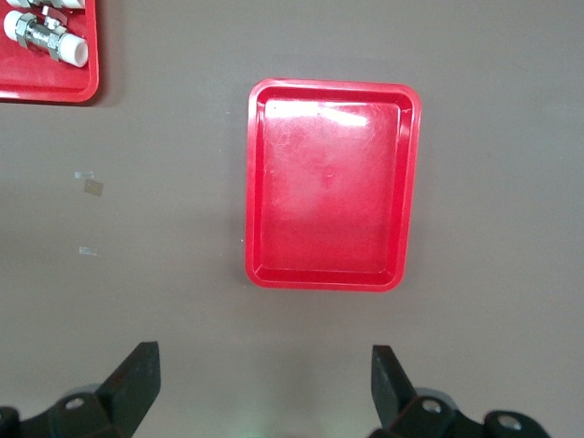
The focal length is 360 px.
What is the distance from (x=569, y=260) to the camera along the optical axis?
0.626 metres

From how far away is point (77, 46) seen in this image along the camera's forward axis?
520 millimetres

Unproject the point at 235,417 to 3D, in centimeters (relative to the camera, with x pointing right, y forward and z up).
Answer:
(-10.9, 68.2, -37.9)

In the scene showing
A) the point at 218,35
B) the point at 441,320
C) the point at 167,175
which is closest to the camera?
the point at 218,35

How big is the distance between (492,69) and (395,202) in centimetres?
25.7

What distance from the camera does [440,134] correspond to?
0.584 m

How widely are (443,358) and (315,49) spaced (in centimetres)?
58.2

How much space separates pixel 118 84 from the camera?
567mm

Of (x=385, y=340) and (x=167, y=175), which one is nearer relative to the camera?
(x=167, y=175)

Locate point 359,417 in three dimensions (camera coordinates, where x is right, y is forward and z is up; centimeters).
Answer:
(12.8, 68.4, -38.0)

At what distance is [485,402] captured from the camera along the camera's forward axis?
679 millimetres

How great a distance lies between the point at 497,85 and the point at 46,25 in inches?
26.98

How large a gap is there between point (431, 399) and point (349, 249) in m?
0.515

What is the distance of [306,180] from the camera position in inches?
23.45

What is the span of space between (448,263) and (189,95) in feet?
1.693

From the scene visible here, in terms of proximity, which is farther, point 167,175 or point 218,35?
point 167,175

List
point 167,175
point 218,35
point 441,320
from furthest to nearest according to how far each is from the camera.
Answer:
point 441,320
point 167,175
point 218,35

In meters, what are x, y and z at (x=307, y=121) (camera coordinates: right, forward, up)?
(0.025, 0.578, 0.155)

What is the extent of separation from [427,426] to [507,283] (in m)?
0.643

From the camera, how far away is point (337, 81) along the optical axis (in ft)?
1.791

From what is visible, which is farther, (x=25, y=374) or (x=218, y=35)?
(x=25, y=374)

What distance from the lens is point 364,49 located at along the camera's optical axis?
0.559 m

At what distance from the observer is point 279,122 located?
1.898 ft
